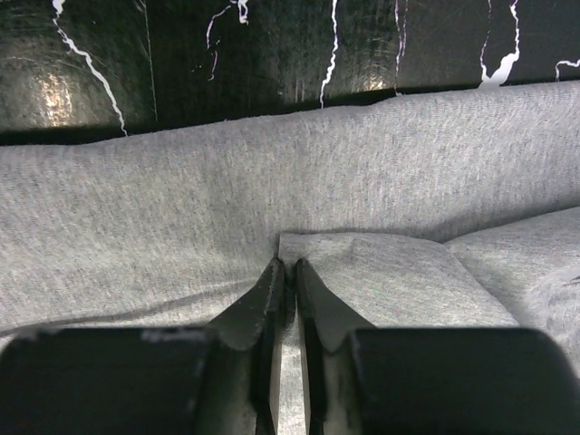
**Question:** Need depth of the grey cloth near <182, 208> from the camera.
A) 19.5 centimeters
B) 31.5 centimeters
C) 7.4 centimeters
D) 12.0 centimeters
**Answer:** D

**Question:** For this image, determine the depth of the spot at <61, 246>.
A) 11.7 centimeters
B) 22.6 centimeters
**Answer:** A

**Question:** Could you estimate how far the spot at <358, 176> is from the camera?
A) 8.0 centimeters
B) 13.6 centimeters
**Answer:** B

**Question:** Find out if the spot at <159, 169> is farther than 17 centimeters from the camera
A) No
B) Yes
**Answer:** A

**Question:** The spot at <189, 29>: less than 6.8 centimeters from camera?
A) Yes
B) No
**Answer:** B

